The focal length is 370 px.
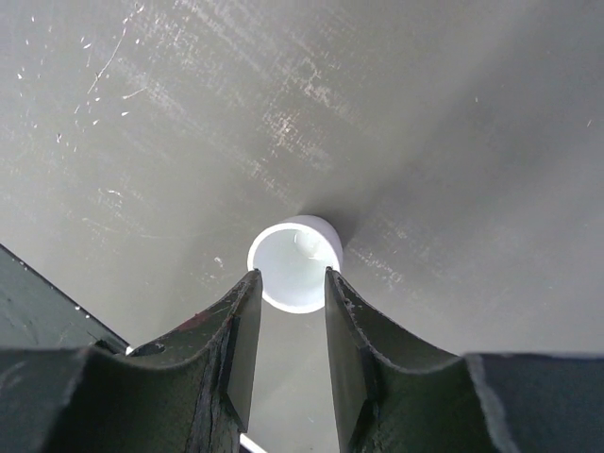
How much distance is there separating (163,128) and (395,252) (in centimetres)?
14.6

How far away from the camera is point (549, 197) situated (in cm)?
16.6

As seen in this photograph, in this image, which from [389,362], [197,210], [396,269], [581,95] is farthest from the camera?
[197,210]

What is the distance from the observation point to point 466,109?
16.3 centimetres

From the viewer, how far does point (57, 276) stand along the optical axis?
0.277m

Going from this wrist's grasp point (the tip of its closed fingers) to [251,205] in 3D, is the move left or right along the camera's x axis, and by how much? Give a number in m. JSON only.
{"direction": "left", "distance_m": 0.025}

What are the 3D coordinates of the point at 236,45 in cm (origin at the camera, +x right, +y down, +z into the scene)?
(-3.2, -9.1, 18.1)

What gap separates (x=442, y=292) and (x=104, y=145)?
0.214 metres

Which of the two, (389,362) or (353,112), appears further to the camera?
(353,112)

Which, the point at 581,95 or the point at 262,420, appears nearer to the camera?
the point at 581,95

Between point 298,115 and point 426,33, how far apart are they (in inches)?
2.64

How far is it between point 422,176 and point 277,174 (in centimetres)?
7.4

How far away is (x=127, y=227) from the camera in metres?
0.241

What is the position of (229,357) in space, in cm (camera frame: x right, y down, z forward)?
(-1.5, 2.7, 7.8)

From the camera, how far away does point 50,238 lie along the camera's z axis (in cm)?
26.4

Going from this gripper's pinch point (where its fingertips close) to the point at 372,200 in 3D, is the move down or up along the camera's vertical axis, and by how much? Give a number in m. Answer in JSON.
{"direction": "up", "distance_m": 0.035}

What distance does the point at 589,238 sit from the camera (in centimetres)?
16.7

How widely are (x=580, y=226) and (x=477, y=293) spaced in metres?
0.056

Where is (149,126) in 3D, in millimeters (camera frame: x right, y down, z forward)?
(-87, -59, 210)

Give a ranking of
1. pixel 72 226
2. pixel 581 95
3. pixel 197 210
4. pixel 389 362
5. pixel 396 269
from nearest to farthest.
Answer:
pixel 389 362 → pixel 581 95 → pixel 396 269 → pixel 197 210 → pixel 72 226

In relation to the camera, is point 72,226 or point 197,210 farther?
point 72,226

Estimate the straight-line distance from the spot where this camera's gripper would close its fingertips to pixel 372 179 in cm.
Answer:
7.0

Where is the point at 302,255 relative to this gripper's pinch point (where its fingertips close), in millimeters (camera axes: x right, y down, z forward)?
(4, -7, 39)

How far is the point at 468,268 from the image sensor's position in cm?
18.7

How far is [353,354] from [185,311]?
7.91 inches

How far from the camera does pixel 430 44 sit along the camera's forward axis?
158 mm

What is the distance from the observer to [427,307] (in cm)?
20.1
